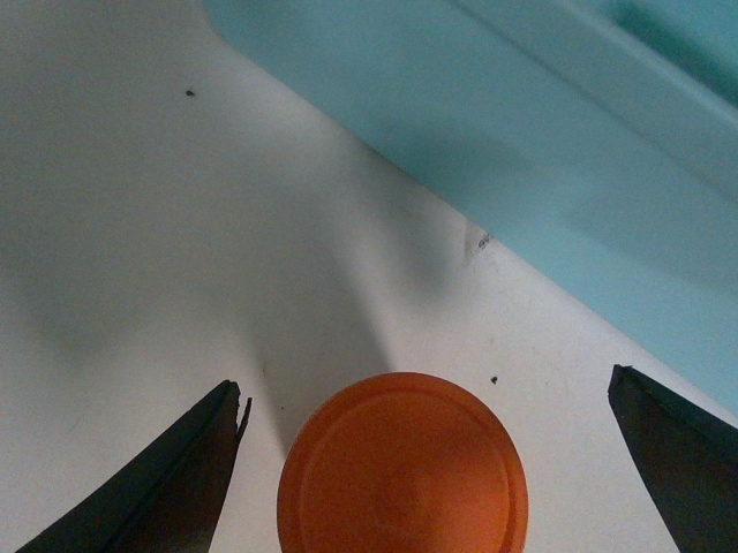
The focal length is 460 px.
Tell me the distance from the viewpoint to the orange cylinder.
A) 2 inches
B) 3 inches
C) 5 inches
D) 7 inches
B
